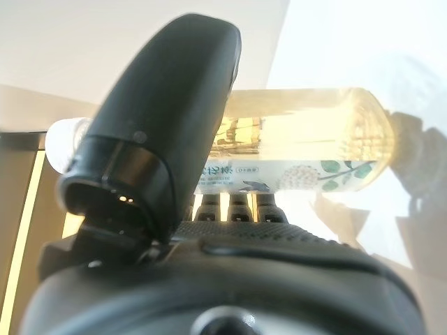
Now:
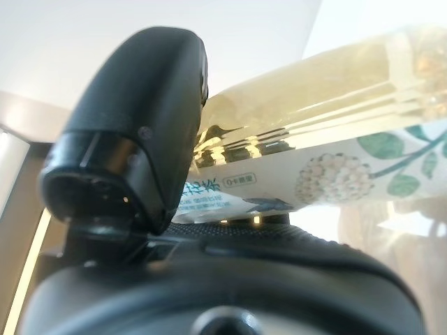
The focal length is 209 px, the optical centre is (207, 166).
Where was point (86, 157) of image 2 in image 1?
moved
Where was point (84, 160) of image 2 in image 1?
moved
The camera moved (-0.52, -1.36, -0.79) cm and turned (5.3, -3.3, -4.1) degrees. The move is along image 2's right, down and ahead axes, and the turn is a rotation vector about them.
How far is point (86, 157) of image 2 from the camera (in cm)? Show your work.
Same point in image 1: it moved, so can't triangulate
Depth by eye ≈ 4.5 cm
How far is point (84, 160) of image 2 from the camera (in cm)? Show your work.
Same point in image 1: it moved, so can't triangulate
Depth by eye ≈ 4.5 cm
